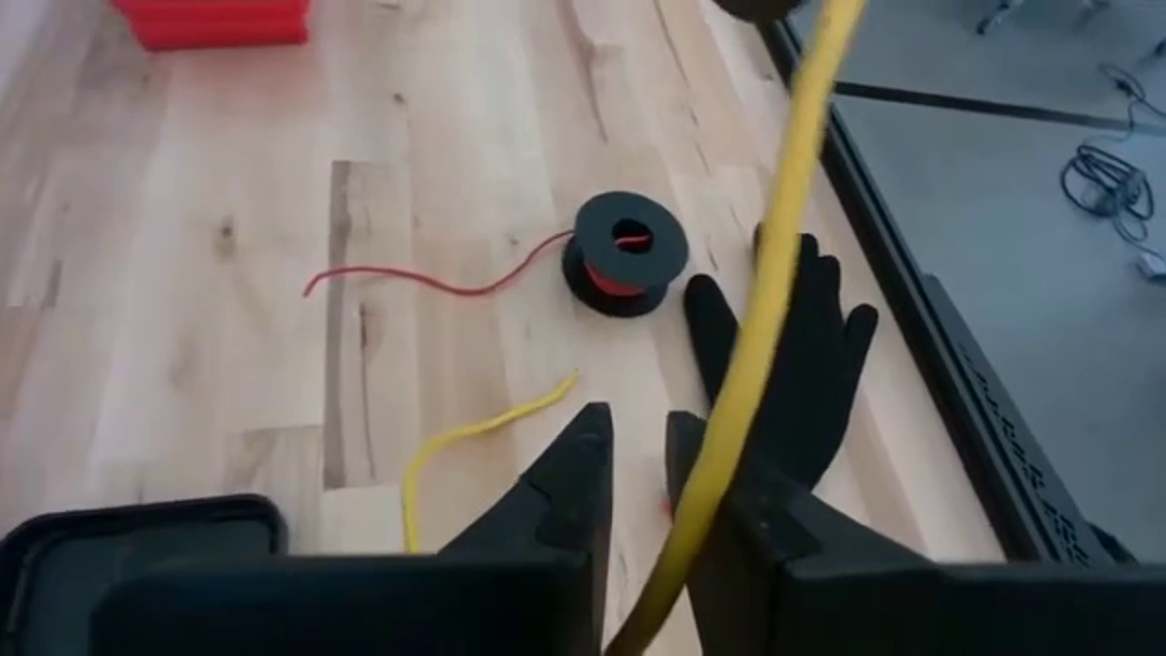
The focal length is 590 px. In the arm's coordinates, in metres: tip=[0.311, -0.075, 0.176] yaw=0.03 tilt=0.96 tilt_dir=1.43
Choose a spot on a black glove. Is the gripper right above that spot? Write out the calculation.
Black glove: pixel (808, 399)
Going straight down, the gripper lands at: (513, 597)
Error right in the image ≈ 0.156 m
Error up in the image ≈ 0.106 m
Image right, in the arm's axes = (cos(yaw), sin(yaw)) = (cos(0.03), sin(0.03)) = (1.000, 0.030)
Image up, in the arm's axes = (-sin(yaw), cos(yaw)) = (-0.030, 1.000)
Move = error right · image right + error up · image up = 0.156 · (1.000, 0.030) + 0.106 · (-0.030, 1.000) = (0.153, 0.111) m
New position = tip + move = (0.311, -0.075) + (0.153, 0.111) = (0.464, 0.036) m
Length of the move = √(0.153² + 0.111²) = 0.189 m
Lined up (within 0.02 m)? 0.189 ≥ 0.02, so no
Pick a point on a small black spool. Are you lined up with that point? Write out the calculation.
Small black spool: pixel (642, 265)
Going straight down, the gripper lands at: (513, 597)
Error right in the image ≈ 0.054 m
Error up in the image ≈ 0.164 m
Image right, in the arm's axes = (cos(yaw), sin(yaw)) = (cos(0.03), sin(0.03)) = (1.000, 0.030)
Image up, in the arm's axes = (-sin(yaw), cos(yaw)) = (-0.030, 1.000)
Move = error right · image right + error up · image up = 0.054 · (1.000, 0.030) + 0.164 · (-0.030, 1.000) = (0.049, 0.166) m
New position = tip + move = (0.311, -0.075) + (0.049, 0.166) = (0.360, 0.091) m
Length of the move = √(0.049² + 0.166²) = 0.173 m
Lined up (within 0.02 m)? 0.173 ≥ 0.02, so no
